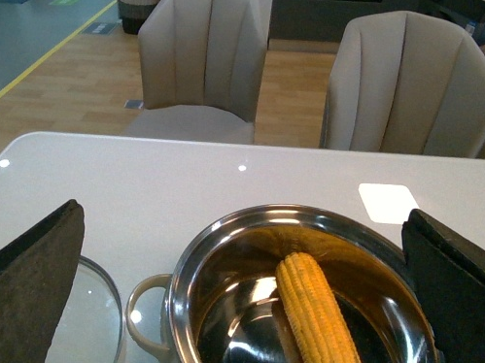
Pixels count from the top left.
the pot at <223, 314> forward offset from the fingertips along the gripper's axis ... 181 millimeters
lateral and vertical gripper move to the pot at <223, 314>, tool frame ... 9 millimeters to the right, 297 millimeters down
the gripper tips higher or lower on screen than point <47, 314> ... higher
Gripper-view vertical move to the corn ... down
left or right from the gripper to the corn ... right
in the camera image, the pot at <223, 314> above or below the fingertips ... below
